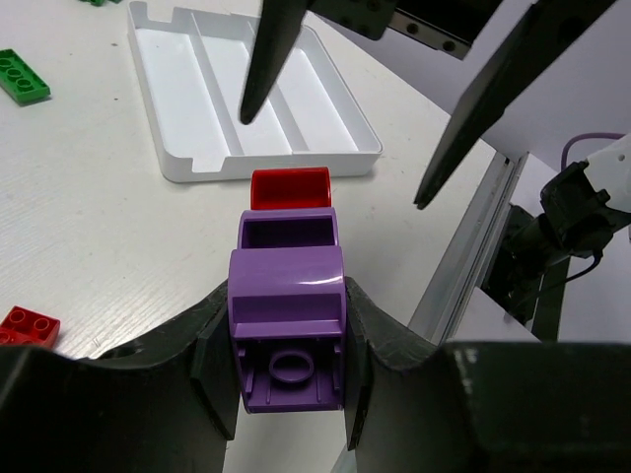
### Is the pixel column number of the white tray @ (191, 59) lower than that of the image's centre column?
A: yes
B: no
A

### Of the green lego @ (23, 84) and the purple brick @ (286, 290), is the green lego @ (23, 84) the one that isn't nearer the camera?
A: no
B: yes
B

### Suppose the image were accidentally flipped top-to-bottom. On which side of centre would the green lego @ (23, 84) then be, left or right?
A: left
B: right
A

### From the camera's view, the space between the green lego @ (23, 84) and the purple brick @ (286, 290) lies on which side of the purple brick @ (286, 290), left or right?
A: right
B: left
B

